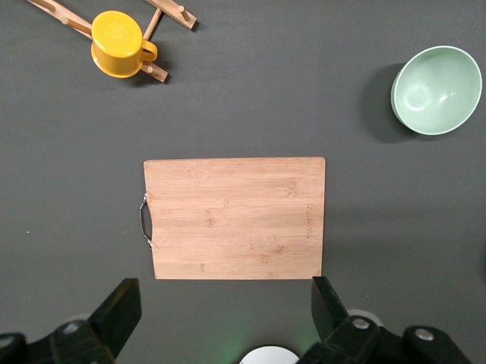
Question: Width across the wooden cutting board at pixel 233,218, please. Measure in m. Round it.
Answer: 0.33

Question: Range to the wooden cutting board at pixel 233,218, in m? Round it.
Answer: 0.56

